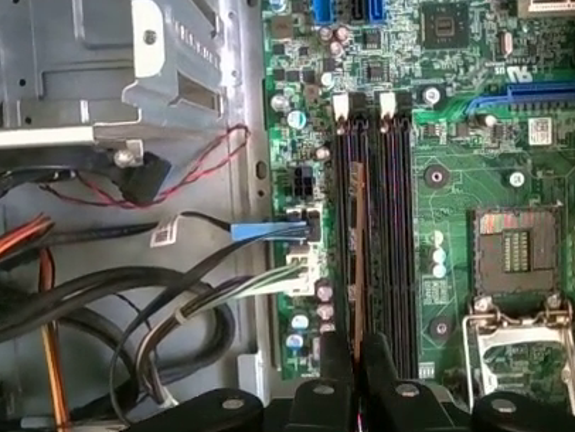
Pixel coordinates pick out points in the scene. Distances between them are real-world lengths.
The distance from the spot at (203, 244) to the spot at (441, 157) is 5 inches.
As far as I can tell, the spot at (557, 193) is 11 inches from the camera.
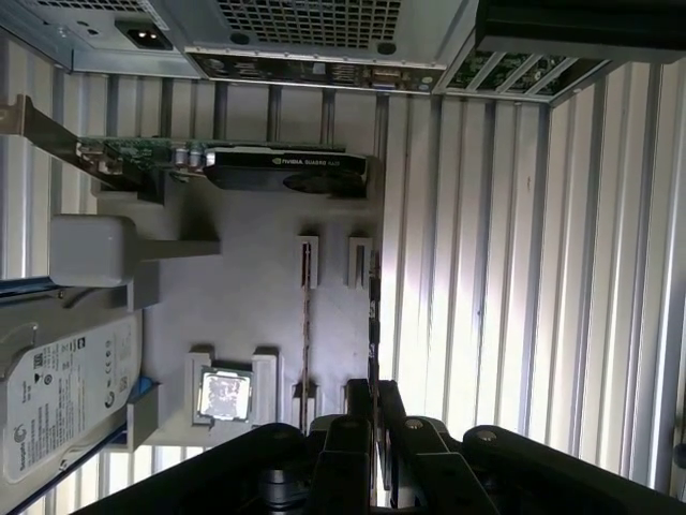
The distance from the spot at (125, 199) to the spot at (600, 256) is 13 inches.
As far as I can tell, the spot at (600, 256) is 12 inches from the camera.
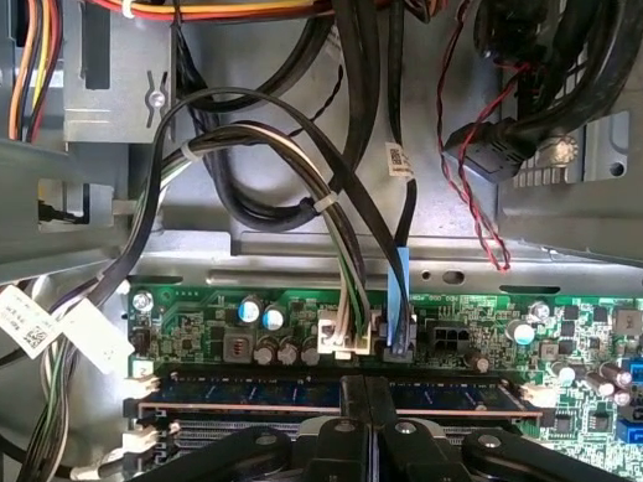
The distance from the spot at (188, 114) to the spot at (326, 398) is 5 inches.
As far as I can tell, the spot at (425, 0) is 6 inches from the camera.
